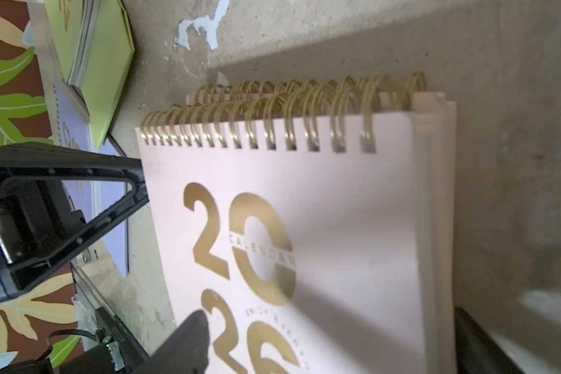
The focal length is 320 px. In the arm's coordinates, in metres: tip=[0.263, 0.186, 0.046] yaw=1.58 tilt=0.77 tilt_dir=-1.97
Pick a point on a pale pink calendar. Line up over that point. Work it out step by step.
Pale pink calendar: at (315, 237)
Going straight down, the gripper lands at: (325, 327)
Error right in the picture ≈ -0.001 m
Error up in the picture ≈ 0.029 m
Picture right, in the arm's axes = (cos(yaw), sin(yaw)) = (cos(1.58), sin(1.58)) = (-0.009, 1.000)
Picture up, in the arm's axes = (-sin(yaw), cos(yaw)) = (-1.000, -0.009)
Move = error right × picture right + error up × picture up = -0.001 × (-0.009, 1.000) + 0.029 × (-1.000, -0.009) = (-0.029, -0.001) m
Target = tip + move = (0.263, 0.186) + (-0.029, -0.001) = (0.234, 0.185) m
Distance to move = √((-0.029)² + (-0.001)²) = 0.029 m
Lined up before moving (within 0.02 m)? 0.029 ≥ 0.02, so no
